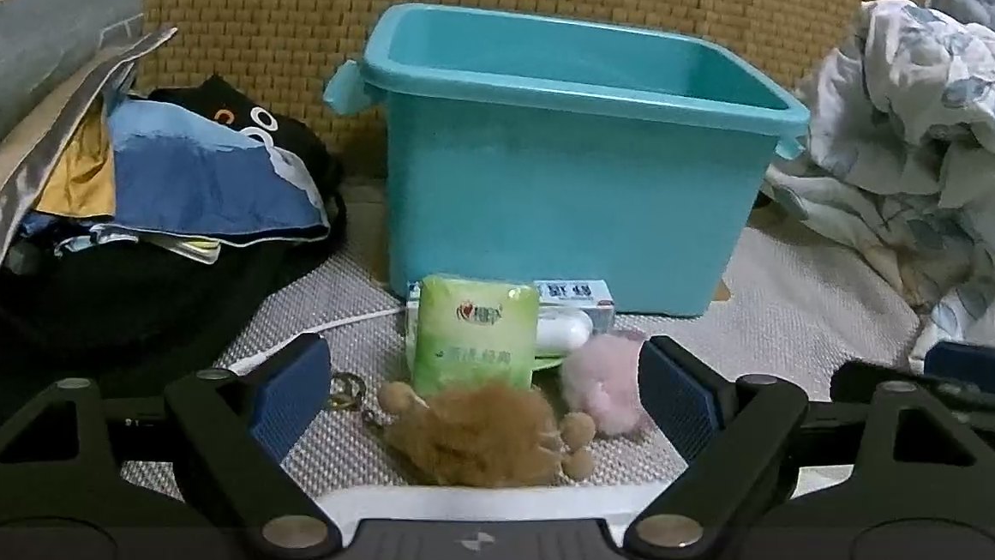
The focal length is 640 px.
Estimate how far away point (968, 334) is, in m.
0.35
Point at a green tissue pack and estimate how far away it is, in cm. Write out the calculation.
Pixel: (475, 328)
Opposite edges: (416, 334), (535, 344)
Apparent size = sqrt((535 - 416)**2 + (344 - 334)**2) = 119 px
Actual size ~ 5.4 cm
Depth = focal length * actual size / apparent size = 640 * 5.4 / 119 = 29.0 cm
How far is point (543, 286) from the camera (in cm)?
38.2
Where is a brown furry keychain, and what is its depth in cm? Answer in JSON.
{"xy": [494, 433], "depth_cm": 24.7}
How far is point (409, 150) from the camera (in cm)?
34.5
